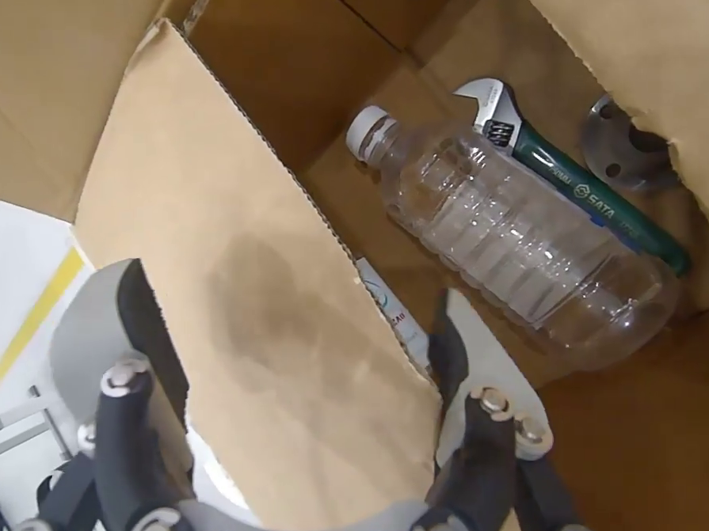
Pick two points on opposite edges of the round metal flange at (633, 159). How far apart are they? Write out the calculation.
Physical size ≈ 4.9 cm
Opposite edges: (585, 122), (667, 186)
Apparent size = √((667 − 585)² + (186 − 122)²) = 104 px
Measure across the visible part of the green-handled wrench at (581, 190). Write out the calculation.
Physical size ≈ 13.0 cm
Opposite edges: (465, 84), (654, 256)
Apparent size = √((654 − 465)² + (256 − 84)²) = 256 px
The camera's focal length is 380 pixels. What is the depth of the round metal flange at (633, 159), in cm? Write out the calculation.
Distance = focal length × physical size ÷ apparent size = 380 × 4.9 ÷ 104 = 17.9 cm
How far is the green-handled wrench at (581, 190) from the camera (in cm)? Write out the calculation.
Distance = focal length × physical size ÷ apparent size = 380 × 13.0 ÷ 256 = 19.3 cm
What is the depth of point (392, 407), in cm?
11.6
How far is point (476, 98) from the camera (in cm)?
20.5
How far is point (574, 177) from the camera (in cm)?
18.5
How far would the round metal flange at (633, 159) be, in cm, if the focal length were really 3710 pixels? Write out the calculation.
Distance = focal length × physical size ÷ apparent size = 3710 × 4.9 ÷ 104 = 174.8 cm
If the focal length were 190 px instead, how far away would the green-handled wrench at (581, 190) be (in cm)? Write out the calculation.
Distance = focal length × physical size ÷ apparent size = 190 × 13.0 ÷ 256 = 9.6 cm
